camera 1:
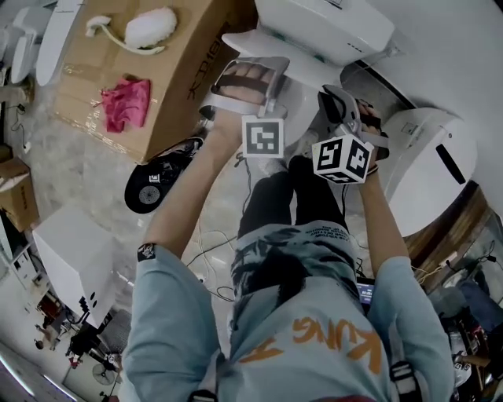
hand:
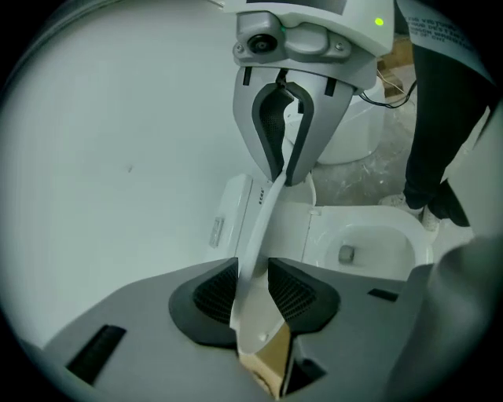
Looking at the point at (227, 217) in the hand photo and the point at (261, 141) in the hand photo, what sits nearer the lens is the point at (261, 141) in the hand photo.
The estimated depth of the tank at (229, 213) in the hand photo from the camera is 32.5 cm.
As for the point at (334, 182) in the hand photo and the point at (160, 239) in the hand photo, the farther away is the point at (334, 182) in the hand photo.
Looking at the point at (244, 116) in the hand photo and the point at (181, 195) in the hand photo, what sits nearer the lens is the point at (244, 116) in the hand photo.
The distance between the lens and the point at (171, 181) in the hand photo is 37.7 cm.
